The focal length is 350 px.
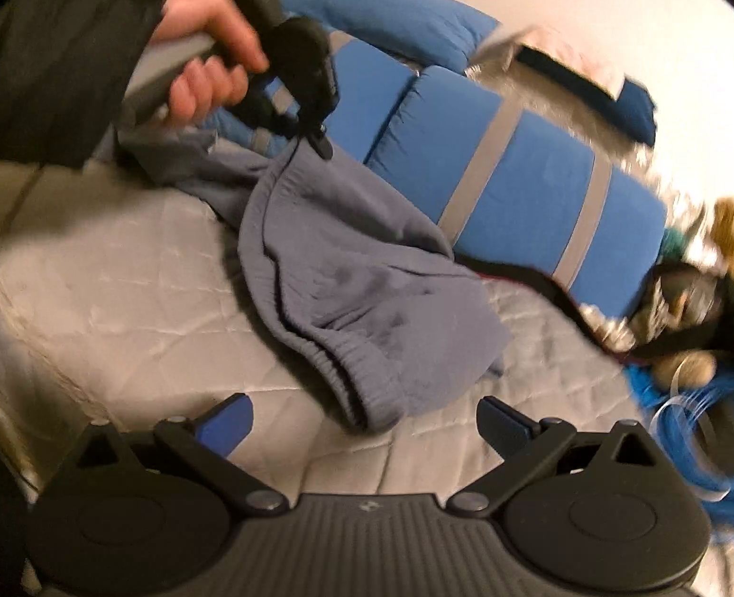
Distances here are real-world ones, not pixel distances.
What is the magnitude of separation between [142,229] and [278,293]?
0.454 ft

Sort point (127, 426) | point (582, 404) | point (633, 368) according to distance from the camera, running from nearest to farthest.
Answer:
point (127, 426) < point (582, 404) < point (633, 368)

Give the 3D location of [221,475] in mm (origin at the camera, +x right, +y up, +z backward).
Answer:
(-30, -36, -61)

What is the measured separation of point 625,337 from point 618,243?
0.171 m

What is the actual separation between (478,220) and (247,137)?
46.5 centimetres

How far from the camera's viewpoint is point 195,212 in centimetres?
30.9

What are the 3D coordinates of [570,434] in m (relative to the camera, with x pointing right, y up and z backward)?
(0.053, -0.035, -0.075)

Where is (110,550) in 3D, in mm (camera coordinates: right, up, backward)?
(-39, -38, -32)

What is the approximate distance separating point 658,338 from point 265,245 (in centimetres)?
63.7

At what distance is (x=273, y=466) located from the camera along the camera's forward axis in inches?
5.85

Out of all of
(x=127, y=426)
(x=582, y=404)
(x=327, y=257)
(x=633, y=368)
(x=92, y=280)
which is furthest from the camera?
(x=633, y=368)

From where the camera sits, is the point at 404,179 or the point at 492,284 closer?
the point at 492,284

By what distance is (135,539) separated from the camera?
36mm

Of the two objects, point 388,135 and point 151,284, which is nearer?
point 151,284

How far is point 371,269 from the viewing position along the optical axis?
0.280m

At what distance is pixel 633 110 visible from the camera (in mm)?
501

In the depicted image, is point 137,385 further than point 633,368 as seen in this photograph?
No

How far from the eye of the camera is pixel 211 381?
170 millimetres

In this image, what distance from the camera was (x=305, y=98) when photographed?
23.9 centimetres

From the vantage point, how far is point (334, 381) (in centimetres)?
18.2

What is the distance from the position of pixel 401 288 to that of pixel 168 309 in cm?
16.4

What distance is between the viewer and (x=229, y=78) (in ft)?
0.601

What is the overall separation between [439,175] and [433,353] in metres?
0.446
